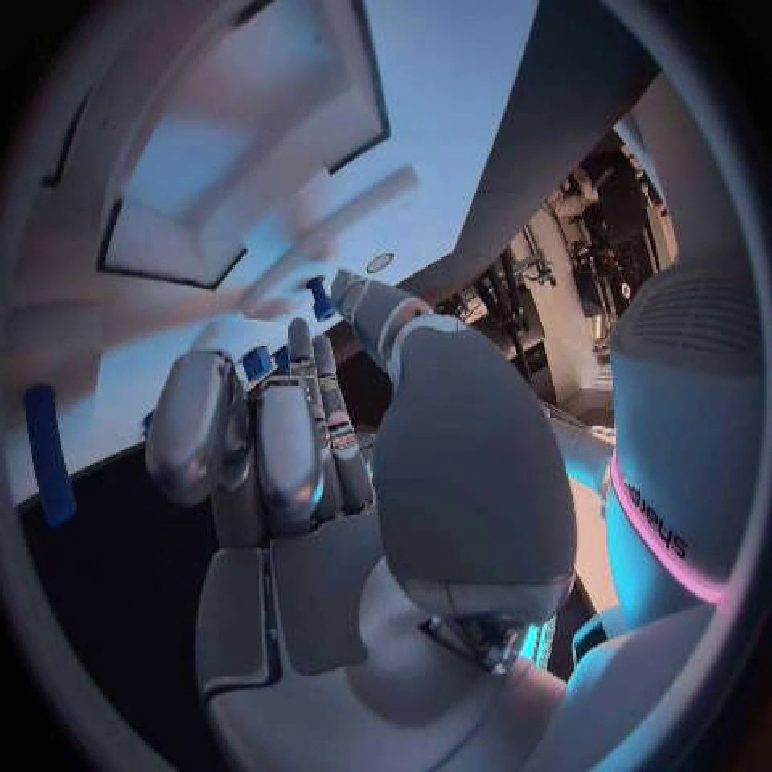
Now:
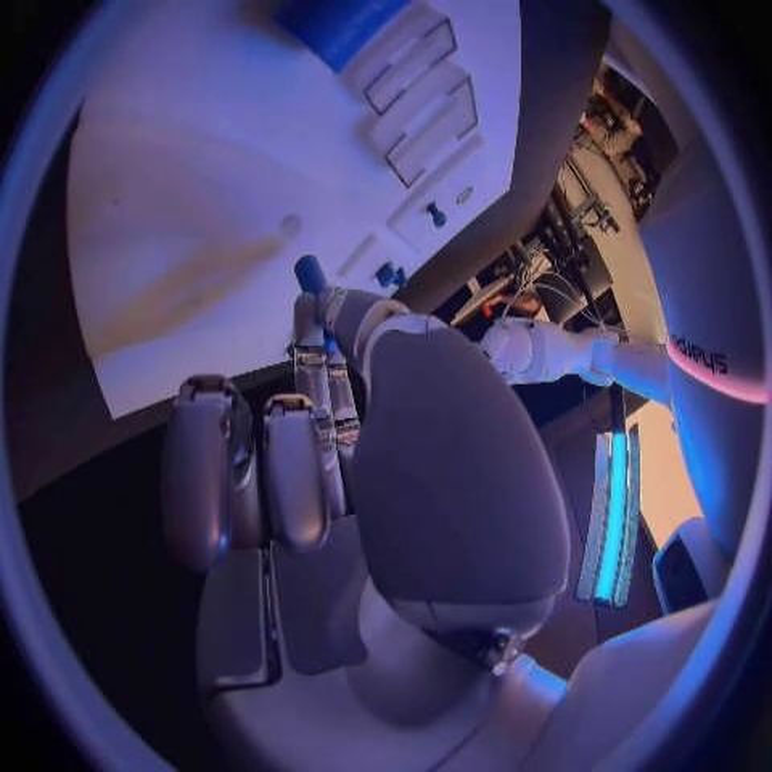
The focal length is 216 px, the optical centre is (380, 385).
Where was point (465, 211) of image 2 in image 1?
[383, 277]
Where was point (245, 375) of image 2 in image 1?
[104, 455]
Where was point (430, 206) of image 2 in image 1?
[311, 283]
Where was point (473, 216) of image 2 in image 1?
[398, 280]
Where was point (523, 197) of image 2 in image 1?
[469, 257]
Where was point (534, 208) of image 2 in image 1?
[480, 266]
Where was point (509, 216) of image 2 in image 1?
[447, 275]
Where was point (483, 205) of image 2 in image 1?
[413, 268]
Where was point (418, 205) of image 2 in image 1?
[288, 283]
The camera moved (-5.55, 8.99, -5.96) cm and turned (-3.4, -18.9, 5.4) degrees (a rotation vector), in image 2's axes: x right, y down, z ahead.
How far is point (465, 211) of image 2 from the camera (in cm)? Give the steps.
Same point in image 1: (383, 277)
Lens distortion: too large to triangulate
Depth by eye ≈ 24.2 cm
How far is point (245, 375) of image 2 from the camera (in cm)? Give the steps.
Same point in image 1: (104, 455)
Lens distortion: too large to triangulate
Depth by eye ≈ 26.7 cm
